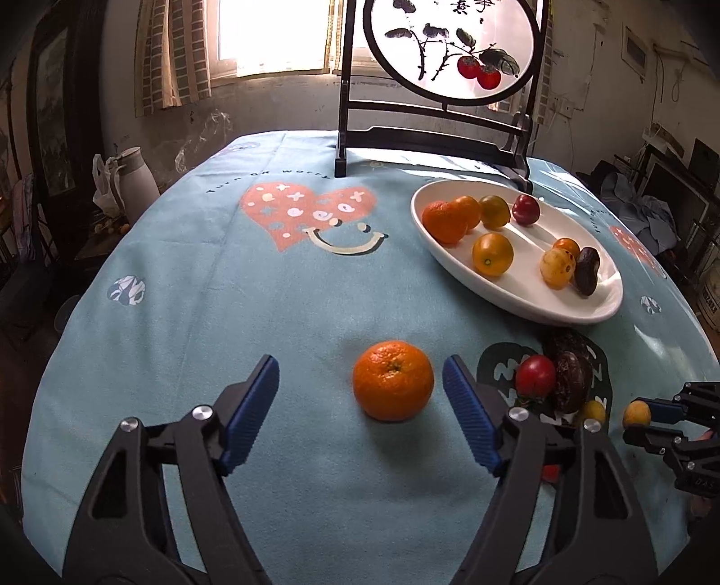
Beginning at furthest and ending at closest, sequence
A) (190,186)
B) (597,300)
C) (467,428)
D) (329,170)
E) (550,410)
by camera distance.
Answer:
(329,170)
(190,186)
(597,300)
(550,410)
(467,428)

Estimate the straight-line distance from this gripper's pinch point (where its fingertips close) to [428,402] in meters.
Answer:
0.06

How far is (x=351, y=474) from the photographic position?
0.397 feet

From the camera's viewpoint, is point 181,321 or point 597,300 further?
point 597,300

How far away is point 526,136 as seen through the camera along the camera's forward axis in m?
0.39

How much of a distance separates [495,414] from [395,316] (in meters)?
0.13

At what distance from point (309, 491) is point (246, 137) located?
66.5cm

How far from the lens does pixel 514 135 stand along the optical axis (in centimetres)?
42.5

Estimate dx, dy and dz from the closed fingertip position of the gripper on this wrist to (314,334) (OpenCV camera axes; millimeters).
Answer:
(-30, -2, 51)

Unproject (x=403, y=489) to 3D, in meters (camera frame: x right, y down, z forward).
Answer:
(0.023, 0.108, 0.116)

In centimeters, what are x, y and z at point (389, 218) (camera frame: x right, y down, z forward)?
(3.2, -7.4, 29.5)

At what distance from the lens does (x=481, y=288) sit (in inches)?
7.27

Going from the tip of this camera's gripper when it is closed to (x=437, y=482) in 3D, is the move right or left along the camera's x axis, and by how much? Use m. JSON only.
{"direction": "right", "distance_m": 0.042}

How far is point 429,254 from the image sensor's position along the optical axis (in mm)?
256

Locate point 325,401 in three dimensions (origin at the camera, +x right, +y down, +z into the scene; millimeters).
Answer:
(-20, 67, 150)

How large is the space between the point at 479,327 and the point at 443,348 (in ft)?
0.12

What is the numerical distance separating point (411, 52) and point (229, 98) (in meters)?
0.83

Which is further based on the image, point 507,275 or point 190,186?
point 190,186

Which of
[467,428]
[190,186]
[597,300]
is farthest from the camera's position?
[190,186]

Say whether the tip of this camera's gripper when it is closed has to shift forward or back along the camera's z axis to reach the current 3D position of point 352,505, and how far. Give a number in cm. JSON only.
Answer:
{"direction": "back", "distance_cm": 2.3}

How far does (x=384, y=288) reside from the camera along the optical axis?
0.22 m

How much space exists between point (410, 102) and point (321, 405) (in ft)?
3.56

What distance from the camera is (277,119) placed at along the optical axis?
0.89 m

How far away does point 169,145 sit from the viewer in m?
0.87

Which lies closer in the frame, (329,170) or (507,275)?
(507,275)

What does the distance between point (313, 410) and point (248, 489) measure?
61 mm

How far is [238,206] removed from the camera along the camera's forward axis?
27.5cm
